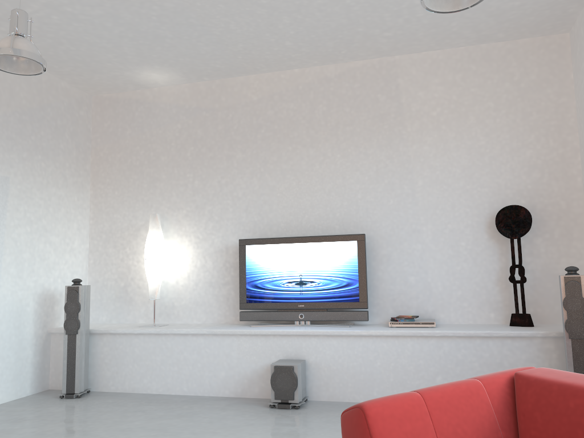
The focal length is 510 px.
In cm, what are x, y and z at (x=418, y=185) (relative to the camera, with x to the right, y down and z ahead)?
(131, -35, 526)

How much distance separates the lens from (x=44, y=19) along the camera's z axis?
14.9ft

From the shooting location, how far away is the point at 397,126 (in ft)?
17.7

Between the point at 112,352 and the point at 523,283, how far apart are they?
4163 millimetres

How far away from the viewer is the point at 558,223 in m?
4.87

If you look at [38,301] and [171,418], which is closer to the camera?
[171,418]

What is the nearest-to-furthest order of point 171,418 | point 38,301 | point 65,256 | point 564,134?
point 171,418
point 564,134
point 38,301
point 65,256

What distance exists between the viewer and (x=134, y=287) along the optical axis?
601cm

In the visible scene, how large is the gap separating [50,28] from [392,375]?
4488 millimetres

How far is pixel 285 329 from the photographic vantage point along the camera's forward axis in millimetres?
4819

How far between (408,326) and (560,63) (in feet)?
9.88

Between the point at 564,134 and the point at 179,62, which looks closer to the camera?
the point at 564,134

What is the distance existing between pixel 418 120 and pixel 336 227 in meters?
1.42

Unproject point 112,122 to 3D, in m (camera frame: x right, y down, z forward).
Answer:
(-2.25, -1.21, 6.33)

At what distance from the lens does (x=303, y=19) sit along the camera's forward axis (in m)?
4.66

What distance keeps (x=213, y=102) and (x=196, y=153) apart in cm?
64

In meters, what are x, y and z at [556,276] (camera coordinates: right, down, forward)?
(2.52, 0.55, 4.83)

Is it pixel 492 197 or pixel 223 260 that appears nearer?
pixel 492 197

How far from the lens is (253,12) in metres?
4.51

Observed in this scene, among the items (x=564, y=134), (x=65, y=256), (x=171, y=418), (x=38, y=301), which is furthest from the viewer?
(x=65, y=256)

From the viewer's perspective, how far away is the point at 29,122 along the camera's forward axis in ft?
17.7

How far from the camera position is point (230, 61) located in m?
5.53

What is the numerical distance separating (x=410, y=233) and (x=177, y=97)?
10.5 feet
